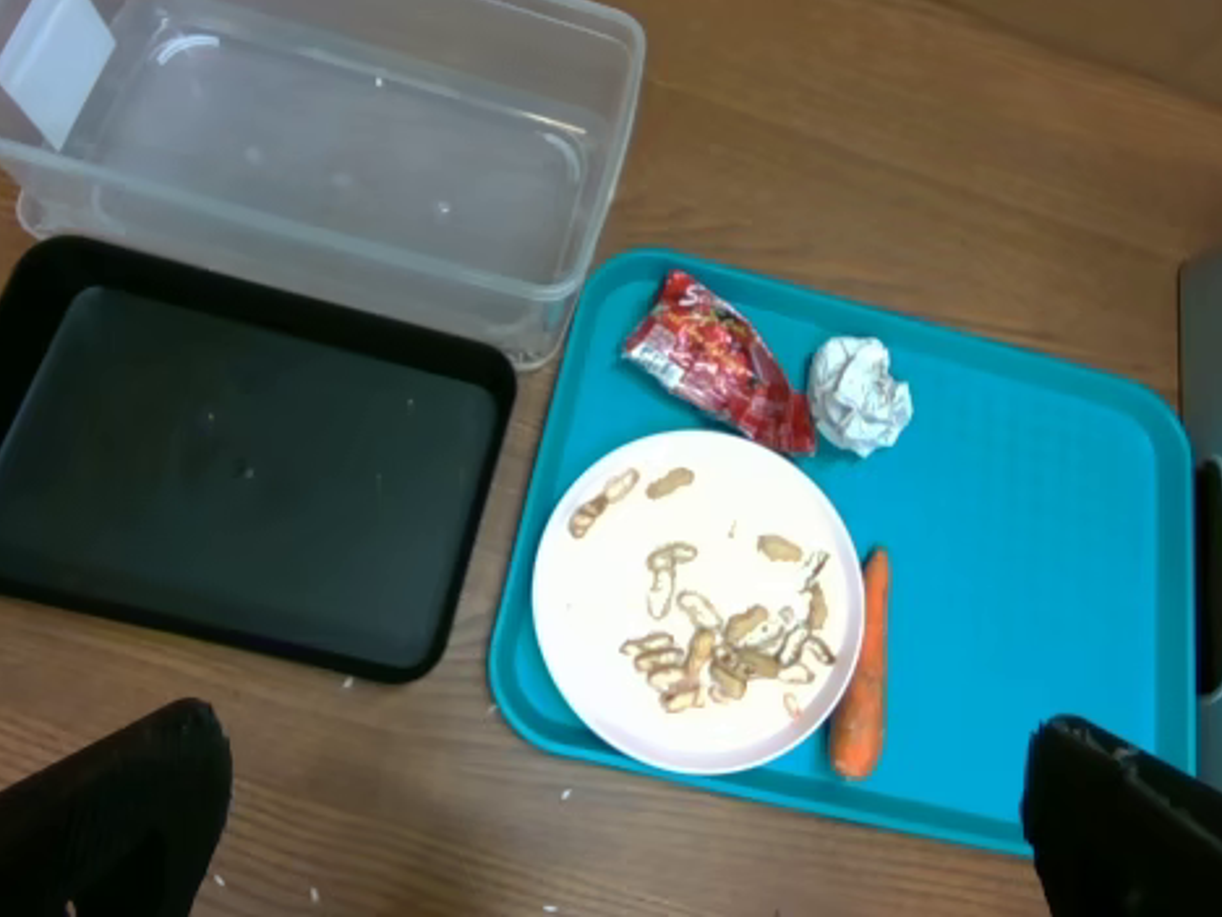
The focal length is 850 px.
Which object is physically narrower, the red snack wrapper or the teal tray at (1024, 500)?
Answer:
The red snack wrapper.
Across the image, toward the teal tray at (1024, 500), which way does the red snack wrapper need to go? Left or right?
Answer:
Right.
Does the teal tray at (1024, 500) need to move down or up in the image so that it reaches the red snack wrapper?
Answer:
Up.
